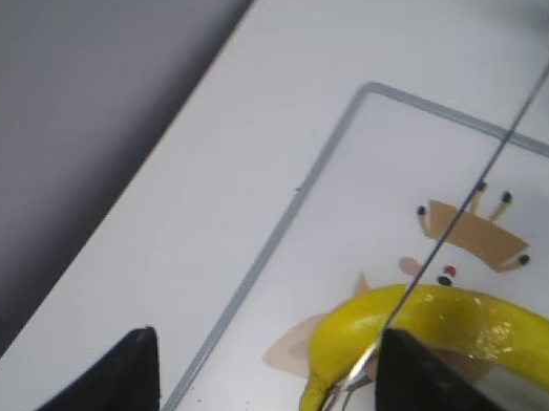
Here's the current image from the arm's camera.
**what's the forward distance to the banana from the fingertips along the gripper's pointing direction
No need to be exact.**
14cm

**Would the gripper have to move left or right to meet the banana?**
right

